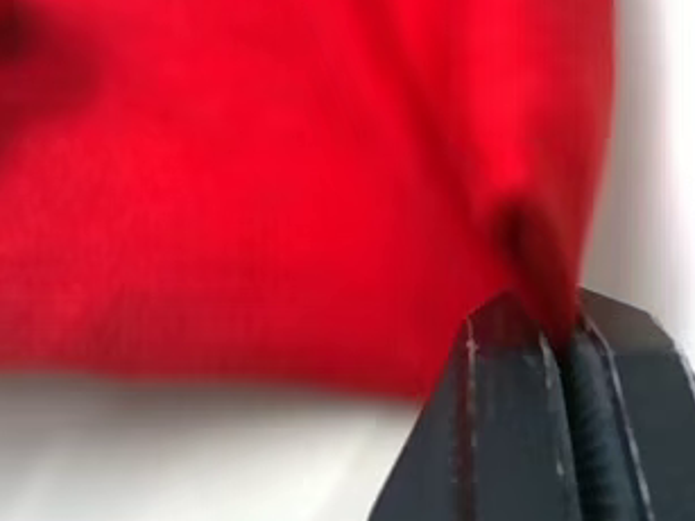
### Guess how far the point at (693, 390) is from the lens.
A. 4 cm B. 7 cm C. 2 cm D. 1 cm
B. 7 cm

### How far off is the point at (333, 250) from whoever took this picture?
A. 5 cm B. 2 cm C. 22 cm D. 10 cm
D. 10 cm

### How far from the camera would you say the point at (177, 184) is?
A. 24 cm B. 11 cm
B. 11 cm

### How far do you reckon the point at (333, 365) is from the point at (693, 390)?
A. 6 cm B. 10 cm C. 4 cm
C. 4 cm

